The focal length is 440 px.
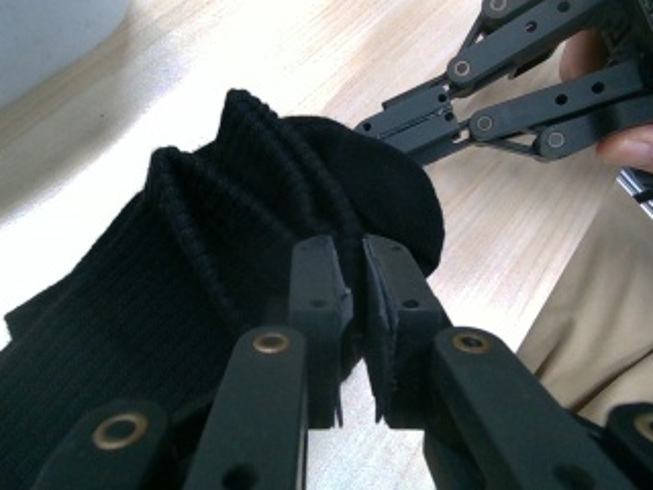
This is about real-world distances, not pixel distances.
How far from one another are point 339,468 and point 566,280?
0.701 feet

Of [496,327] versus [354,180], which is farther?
[496,327]

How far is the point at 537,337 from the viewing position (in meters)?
0.302

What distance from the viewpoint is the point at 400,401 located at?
81mm

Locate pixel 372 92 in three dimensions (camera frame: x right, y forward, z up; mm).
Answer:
(19, 191, 65)

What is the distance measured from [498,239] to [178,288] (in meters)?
0.142

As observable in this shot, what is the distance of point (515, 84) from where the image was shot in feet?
0.721

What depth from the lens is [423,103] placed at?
13.9 cm

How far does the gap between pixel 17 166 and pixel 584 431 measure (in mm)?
160

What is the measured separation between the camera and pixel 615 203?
0.314 m

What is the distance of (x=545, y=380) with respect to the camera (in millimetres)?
299

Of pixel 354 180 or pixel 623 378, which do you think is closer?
pixel 354 180

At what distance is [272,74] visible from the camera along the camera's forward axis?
0.571 feet

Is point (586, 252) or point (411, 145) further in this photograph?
point (586, 252)

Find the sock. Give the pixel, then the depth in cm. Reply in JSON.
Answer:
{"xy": [176, 307], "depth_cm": 10.4}

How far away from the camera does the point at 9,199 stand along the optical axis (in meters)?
0.133

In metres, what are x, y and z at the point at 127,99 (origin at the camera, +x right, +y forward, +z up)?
(-0.070, 0.152, 0.051)

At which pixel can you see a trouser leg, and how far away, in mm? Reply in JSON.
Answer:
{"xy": [647, 327], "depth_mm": 301}

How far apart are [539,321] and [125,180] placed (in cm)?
27.0
